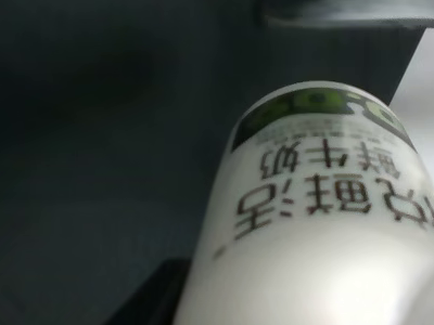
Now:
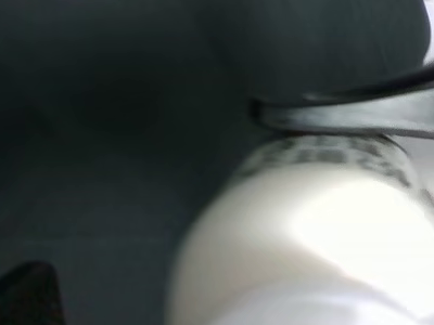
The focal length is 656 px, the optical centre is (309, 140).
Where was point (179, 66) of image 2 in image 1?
[178, 32]
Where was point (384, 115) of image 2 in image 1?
moved
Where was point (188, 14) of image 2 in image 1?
out of view
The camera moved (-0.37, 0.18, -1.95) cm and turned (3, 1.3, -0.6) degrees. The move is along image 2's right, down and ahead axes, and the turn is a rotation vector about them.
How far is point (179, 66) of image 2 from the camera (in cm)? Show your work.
In image 1: (178, 32)
Lens distortion: small
With the camera's turn undone = (178, 32) rotated by (-3, -1.3, 0.6) degrees = (164, 65)
Shift in x = 164 - 179 = -15 px
Pixels from centre = 164 - 309 = -145 px
Depth = (focal length * move right - pixels from centre * move ahead) / shift = (656 * (-0.37) - (-145) * (-1.95)) / (-15) = (-242.72 - 282.75) / (-15) = -525.47 / (-15) = 35.0 cm
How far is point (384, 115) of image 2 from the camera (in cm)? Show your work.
In image 1: it moved, so can't triangulate
Estimated depth: about 13.8 cm
